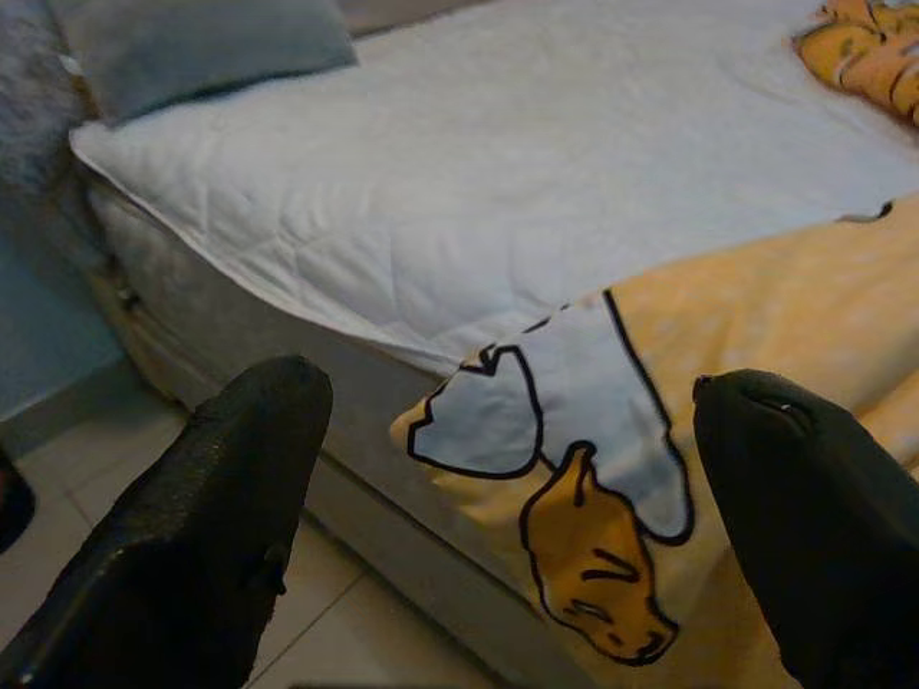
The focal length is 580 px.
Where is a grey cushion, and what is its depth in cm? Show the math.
Location: (148, 56)
Edges: (78, 61), (353, 61)
Span in pixels = 353 - 78 = 275 px
Physical span ≈ 39.7 cm
Distance from the camera = focal length × physical span / span in pixels = 580 × 39.7 / 275 = 83.7 cm
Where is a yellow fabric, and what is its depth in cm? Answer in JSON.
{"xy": [814, 305], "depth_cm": 32.5}
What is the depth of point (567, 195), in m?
0.536
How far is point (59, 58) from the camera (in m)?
0.821
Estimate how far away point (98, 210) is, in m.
0.881
